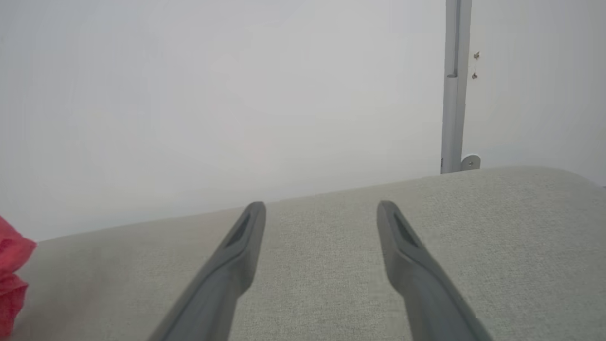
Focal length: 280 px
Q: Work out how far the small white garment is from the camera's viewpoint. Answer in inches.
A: Not visible
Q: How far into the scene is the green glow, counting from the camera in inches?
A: Not in view
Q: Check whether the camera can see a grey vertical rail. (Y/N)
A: Y
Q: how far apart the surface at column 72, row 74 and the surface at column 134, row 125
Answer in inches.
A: 5.5
